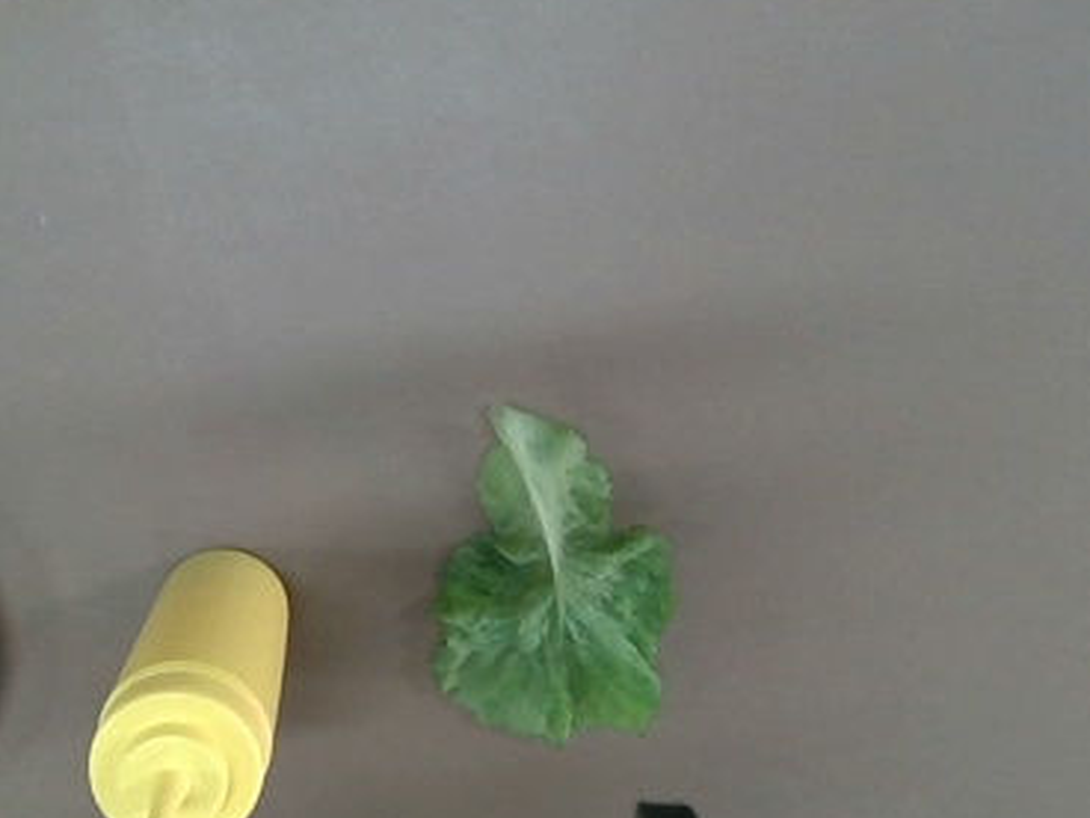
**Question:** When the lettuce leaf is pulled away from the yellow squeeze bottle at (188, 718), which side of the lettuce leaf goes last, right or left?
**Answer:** Left

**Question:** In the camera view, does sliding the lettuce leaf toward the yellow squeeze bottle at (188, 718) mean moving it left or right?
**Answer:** Left

